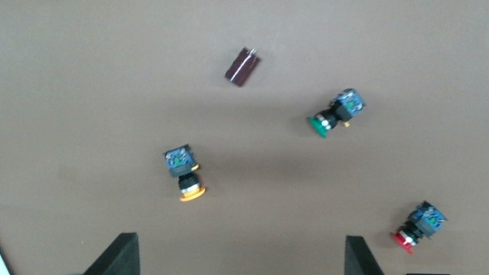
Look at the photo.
Test item: indicate whether the red-capped button located at (417, 225) is located left or right of the gripper. Answer: right
The red-capped button located at (417, 225) — how far ahead of the fingertips along the approach axis? Answer in inches. Spell it out. Answer: fourteen inches
